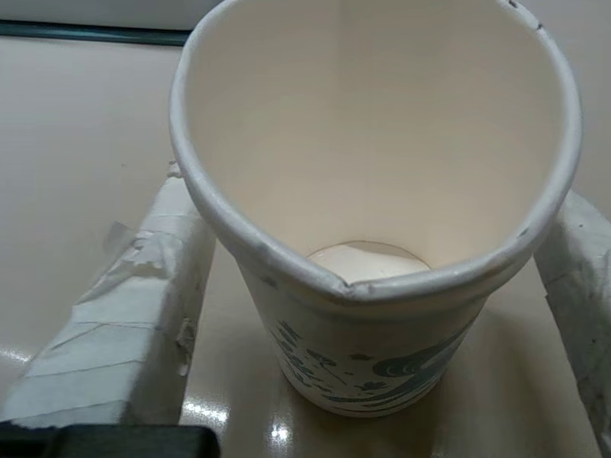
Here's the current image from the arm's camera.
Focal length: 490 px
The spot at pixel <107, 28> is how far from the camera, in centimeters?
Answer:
29 cm
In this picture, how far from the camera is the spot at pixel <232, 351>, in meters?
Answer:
0.15 m
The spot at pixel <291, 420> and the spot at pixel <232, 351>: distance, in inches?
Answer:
1 in
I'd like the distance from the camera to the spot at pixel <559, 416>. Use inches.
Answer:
5 in
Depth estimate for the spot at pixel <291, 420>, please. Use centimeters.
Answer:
14 cm
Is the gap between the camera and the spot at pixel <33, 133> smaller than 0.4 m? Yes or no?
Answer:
yes
